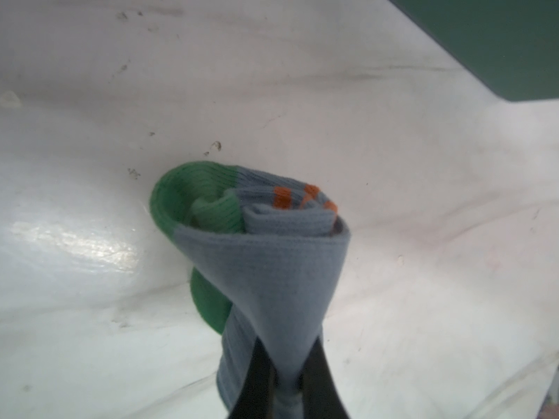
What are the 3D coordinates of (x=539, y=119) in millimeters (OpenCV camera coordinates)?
(254, -83, 220)

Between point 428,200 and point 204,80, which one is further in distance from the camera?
point 428,200

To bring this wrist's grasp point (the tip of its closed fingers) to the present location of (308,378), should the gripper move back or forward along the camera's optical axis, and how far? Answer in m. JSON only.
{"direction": "back", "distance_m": 0.030}

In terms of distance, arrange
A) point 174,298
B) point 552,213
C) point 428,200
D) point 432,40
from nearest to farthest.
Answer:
1. point 174,298
2. point 432,40
3. point 428,200
4. point 552,213

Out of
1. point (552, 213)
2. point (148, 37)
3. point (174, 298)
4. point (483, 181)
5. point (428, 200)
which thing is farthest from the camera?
point (552, 213)

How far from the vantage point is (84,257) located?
10.7cm

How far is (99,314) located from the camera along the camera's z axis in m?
0.114

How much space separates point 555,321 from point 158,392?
1.674 ft

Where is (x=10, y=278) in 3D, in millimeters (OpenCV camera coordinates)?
(-109, 26, 99)

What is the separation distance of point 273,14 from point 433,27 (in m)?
0.102

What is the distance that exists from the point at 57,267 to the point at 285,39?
144 mm

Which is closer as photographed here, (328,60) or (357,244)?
(328,60)

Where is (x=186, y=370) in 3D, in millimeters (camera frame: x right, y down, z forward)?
(-52, 84, 137)

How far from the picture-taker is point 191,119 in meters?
0.110

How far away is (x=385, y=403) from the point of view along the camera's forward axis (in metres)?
0.217

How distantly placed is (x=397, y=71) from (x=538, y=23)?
6.4cm

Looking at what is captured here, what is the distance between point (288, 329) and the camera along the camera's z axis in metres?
0.069

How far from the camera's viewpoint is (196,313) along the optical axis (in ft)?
0.433

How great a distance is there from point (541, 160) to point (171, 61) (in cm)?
34.8

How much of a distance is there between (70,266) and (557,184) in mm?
439

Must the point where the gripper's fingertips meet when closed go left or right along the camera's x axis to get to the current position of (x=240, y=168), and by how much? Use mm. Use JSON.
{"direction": "left", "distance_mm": 21}

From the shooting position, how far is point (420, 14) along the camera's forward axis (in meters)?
0.131

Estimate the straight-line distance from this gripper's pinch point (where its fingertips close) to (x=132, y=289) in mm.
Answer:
76

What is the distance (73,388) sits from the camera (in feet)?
0.384

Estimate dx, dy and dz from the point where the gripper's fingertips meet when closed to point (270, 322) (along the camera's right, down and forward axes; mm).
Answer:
(-4, -16, -28)

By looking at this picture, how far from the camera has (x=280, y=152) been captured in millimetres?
129

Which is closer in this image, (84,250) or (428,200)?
(84,250)
